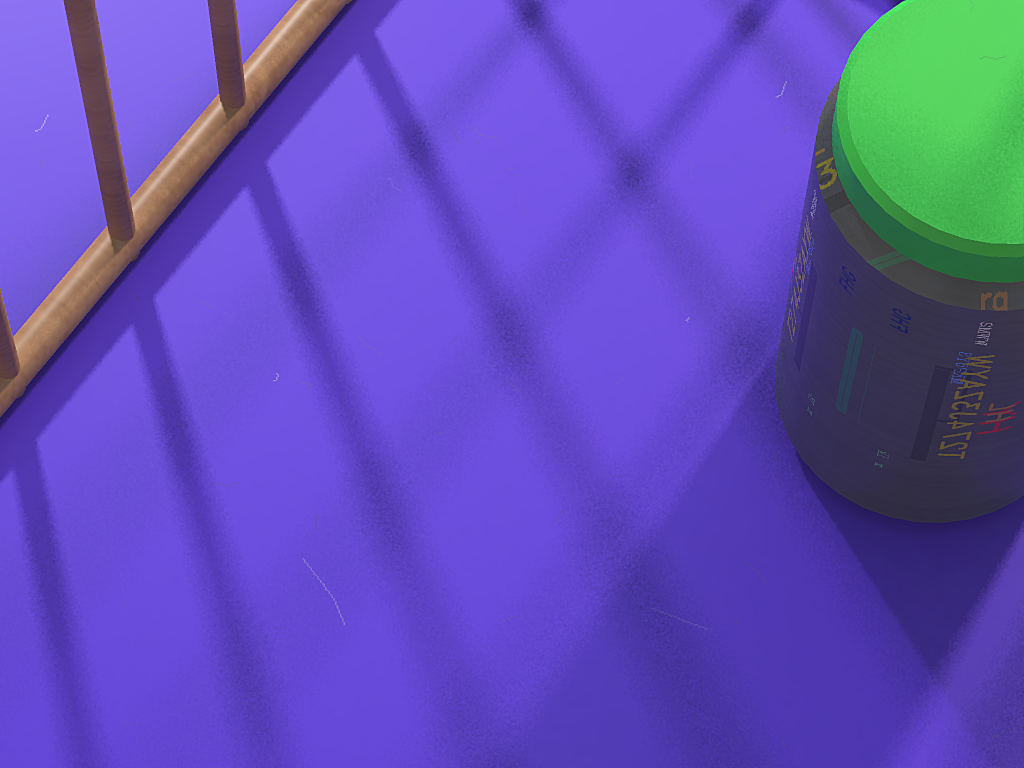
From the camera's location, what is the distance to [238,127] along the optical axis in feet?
2.819

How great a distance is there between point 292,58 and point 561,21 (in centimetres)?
7.1

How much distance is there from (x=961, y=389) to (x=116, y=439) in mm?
210

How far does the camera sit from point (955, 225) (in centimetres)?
70.4

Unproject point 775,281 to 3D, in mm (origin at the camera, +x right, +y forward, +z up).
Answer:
(65, 850, 25)

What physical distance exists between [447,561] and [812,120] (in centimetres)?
15.3

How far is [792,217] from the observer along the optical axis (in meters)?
0.858

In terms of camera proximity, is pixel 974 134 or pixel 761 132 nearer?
pixel 974 134

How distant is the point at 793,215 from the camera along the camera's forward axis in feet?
2.817

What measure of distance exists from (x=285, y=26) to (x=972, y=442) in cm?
21.3

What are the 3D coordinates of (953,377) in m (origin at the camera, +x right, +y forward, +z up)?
(0.096, 0.746, 0.001)

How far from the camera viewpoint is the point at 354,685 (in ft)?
2.628

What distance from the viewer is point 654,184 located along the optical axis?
0.862m

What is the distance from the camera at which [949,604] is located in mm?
812

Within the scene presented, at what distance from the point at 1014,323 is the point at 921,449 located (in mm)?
64

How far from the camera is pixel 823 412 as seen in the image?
79.3cm

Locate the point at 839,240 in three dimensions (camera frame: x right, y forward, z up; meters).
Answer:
(0.070, 0.729, 0.031)

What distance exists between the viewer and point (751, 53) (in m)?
0.880

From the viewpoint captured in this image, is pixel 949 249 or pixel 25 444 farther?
pixel 25 444

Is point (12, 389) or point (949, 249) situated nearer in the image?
point (949, 249)

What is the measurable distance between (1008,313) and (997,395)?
0.131ft
